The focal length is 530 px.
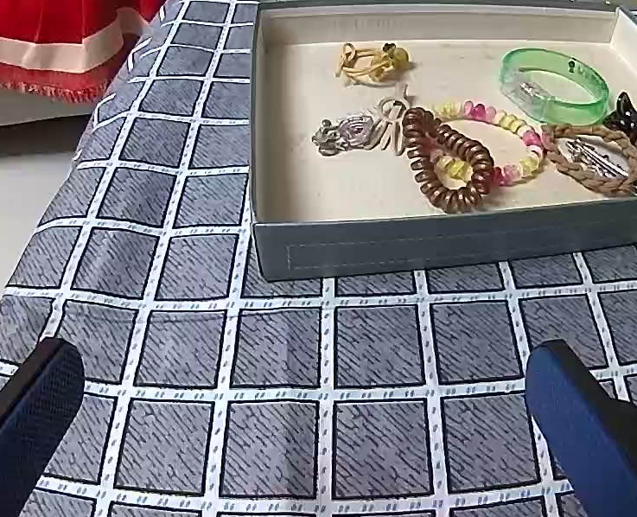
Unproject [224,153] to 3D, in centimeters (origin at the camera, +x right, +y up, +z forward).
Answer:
(-5.2, 5.7, 28.4)

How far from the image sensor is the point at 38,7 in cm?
76.5

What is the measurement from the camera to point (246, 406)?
0.19 metres

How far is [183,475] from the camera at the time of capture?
174mm

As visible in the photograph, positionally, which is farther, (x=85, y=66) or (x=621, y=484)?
(x=85, y=66)

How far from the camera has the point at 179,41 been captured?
1.158 ft

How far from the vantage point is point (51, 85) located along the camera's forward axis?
849mm

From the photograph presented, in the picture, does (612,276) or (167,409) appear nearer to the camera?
(167,409)

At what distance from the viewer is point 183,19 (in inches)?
14.88

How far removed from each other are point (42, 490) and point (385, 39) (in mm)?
342

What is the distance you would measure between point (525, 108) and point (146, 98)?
9.12 inches

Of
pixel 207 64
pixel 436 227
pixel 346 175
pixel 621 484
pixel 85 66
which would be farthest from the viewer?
pixel 85 66

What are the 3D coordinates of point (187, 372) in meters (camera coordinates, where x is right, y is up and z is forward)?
(-0.051, -0.045, 0.201)

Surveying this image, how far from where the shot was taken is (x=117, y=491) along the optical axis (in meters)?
0.17

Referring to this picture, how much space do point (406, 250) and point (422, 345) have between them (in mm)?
39

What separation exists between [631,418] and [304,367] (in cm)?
13.9

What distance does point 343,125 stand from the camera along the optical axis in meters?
0.28
